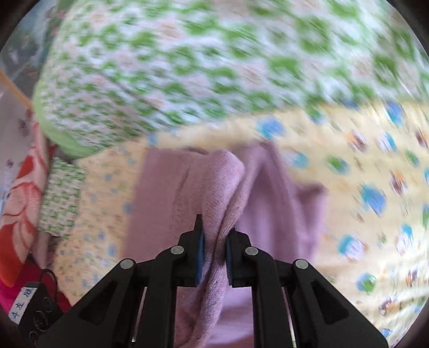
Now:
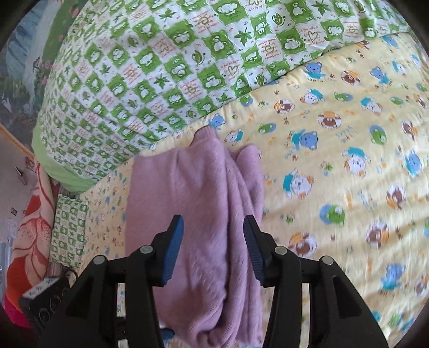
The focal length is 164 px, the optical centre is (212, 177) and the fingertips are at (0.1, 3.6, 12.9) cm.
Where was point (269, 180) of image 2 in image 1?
[328, 235]
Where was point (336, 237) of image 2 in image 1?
[360, 302]
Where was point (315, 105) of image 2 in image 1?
[388, 156]
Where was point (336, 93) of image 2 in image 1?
[408, 151]
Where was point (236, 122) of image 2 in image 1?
[299, 140]
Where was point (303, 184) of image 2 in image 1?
[357, 249]
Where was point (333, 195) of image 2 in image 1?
[376, 266]
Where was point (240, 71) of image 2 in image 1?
[320, 76]
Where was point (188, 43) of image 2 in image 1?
[273, 15]
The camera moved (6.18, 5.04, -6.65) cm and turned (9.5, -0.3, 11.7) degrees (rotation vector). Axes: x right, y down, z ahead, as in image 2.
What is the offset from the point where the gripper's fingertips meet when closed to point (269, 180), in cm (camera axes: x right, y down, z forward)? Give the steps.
Same point in image 1: (328, 235)
Lens distortion: too large to triangulate
Depth ~ 18.6 cm
Right of the camera ~ 6.7 cm
Down from the camera ~ 0.4 cm
From the fingertips = (right, down, depth) - fingertips = (6.7, 0.4, 18.6) - (0.1, 3.6, 12.9) = (6.6, -3.2, 5.7) cm
Is that point where the fingertips would close? no
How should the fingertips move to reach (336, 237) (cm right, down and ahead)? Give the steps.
Same point in image 1: (360, 302)
Lens distortion: too large to triangulate
Depth ~ 12.2 cm
Right of the camera ~ 12.5 cm
Down from the camera ~ 6.1 cm
From the fingertips = (right, down, depth) - fingertips = (12.5, 6.1, 12.2) - (0.1, 3.6, 12.9) = (12.4, 2.5, -0.7) cm
Is that point where the fingertips would close? no
